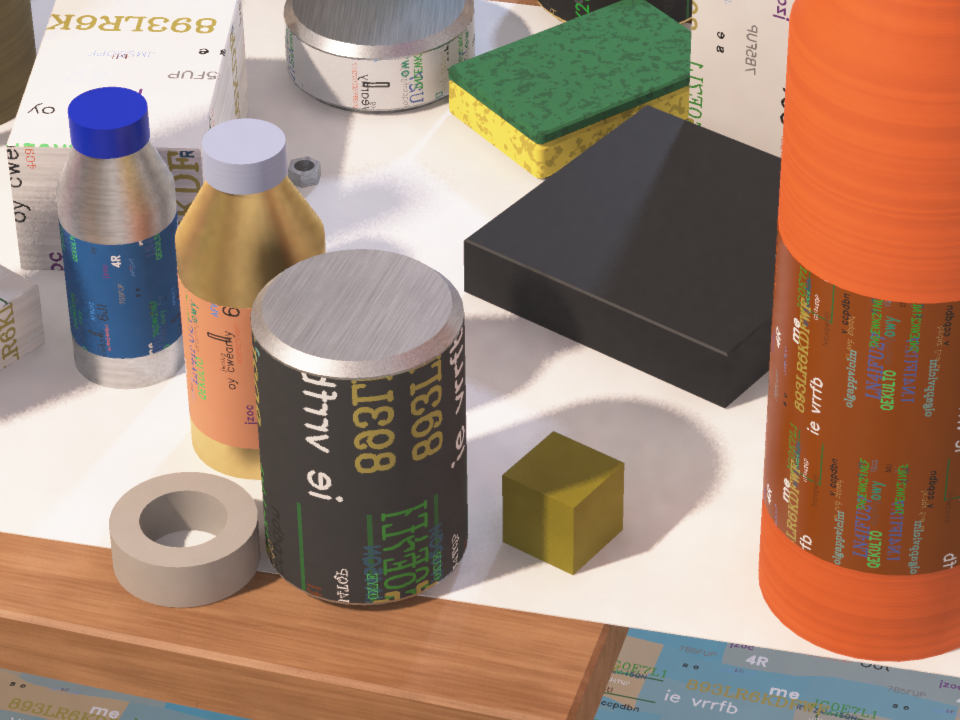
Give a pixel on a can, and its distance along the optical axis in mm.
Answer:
(377, 50), 1366 mm

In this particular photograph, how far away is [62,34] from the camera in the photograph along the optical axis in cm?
132.5

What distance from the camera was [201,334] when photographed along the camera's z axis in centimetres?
115.1

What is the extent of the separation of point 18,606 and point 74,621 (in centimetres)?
2.3

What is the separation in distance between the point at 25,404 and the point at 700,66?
31.9 cm

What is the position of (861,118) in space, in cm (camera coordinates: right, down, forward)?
(11.8, -7.5, 97.3)

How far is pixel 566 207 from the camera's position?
1.280 m

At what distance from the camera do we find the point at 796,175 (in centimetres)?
101.0

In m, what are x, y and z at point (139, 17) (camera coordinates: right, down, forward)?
(-0.145, -0.145, 1.335)

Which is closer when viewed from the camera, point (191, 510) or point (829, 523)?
point (829, 523)

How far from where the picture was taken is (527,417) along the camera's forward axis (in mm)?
1213

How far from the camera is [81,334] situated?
1.222 m

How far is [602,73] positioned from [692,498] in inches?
10.35

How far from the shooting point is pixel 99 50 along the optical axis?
1314 mm

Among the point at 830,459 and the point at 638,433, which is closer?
the point at 830,459

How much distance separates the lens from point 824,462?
3.473 feet

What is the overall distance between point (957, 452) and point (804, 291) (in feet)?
0.254

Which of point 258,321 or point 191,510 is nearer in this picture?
point 258,321

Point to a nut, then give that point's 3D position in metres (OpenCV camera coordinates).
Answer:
(304,171), at (-0.075, -0.080, 1.339)
